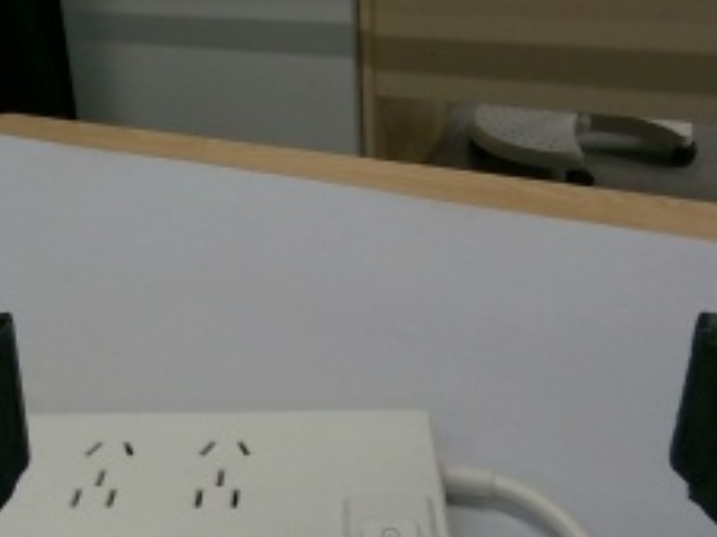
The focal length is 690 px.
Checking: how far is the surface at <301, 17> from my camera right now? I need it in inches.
58.7 inches
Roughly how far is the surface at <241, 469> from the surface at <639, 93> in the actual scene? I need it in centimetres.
137.6 centimetres
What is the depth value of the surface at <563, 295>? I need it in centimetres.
37.1 centimetres
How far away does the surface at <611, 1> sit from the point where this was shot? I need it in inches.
53.1 inches
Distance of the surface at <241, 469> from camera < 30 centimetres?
yes
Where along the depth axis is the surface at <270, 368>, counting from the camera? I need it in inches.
12.8 inches
